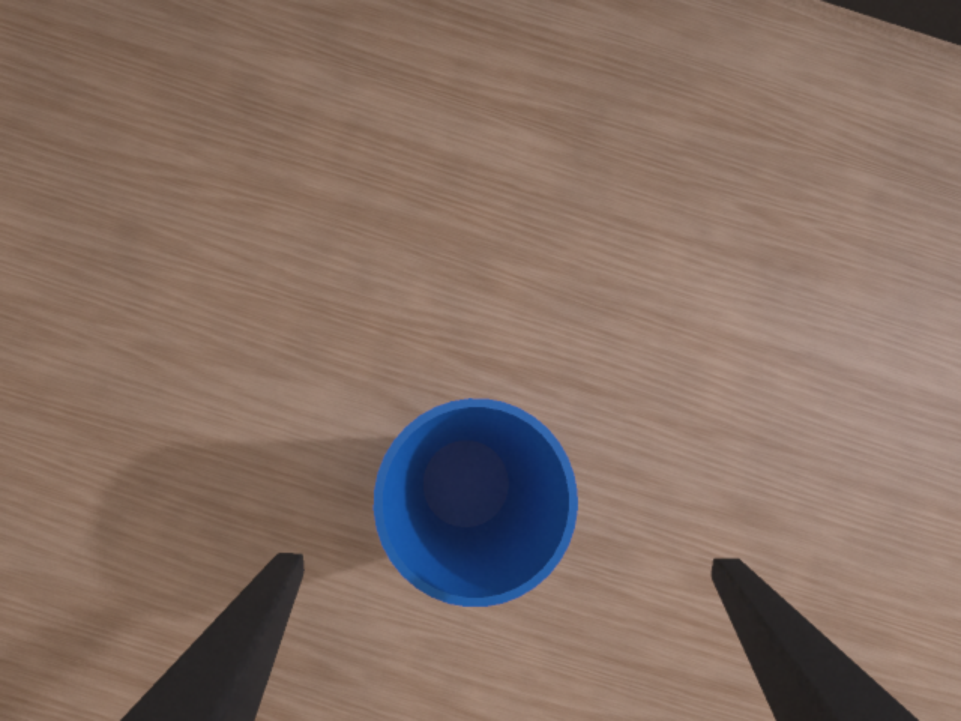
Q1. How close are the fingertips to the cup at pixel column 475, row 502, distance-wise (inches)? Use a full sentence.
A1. Distance from the claw tips to the cup at pixel column 475, row 502 is estimated at 6.1 in.

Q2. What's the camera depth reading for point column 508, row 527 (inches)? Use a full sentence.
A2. In camera coordinates, point column 508, row 527 has a depth of 11.0 in.

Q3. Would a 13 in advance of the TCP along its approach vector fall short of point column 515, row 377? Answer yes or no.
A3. No

